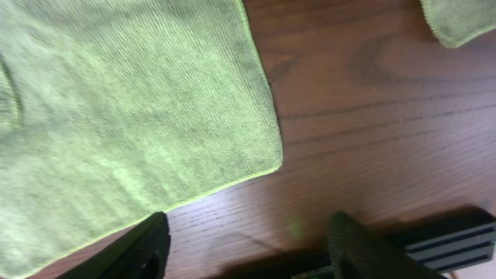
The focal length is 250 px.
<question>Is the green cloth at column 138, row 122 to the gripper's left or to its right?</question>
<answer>left</answer>
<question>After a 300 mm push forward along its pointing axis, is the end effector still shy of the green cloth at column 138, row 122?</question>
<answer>no</answer>
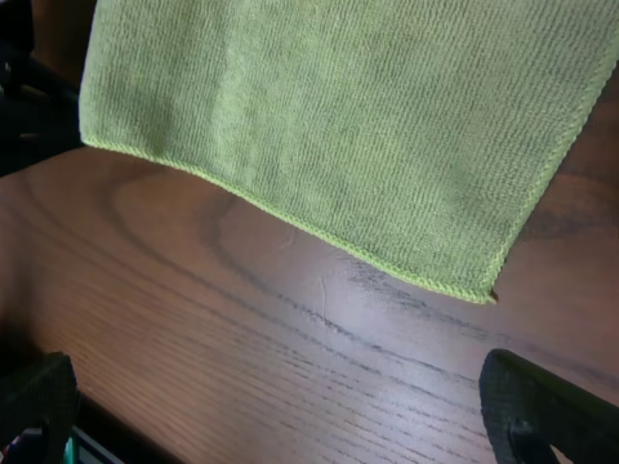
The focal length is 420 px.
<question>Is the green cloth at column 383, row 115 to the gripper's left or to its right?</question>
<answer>right</answer>
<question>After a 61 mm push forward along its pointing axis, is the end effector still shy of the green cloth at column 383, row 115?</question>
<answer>yes</answer>
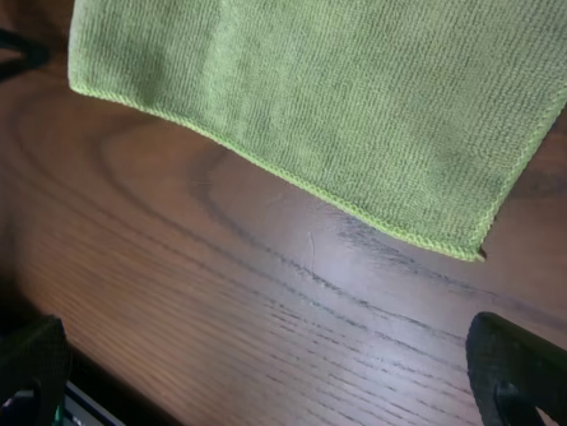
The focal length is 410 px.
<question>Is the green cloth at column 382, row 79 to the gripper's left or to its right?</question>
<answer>right</answer>
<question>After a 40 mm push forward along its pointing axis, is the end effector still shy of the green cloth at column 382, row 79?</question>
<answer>yes</answer>
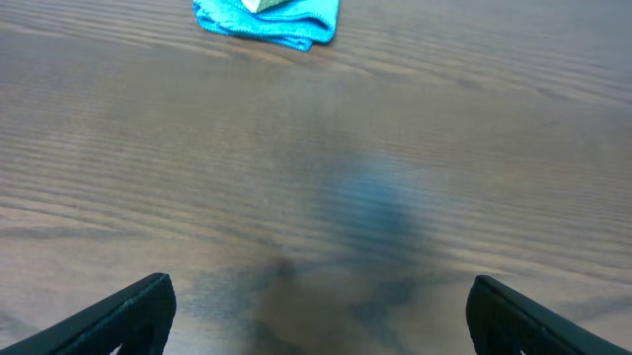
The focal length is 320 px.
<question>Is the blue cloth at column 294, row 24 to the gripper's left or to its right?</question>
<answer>left</answer>
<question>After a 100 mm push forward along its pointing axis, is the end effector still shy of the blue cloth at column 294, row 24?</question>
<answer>yes</answer>
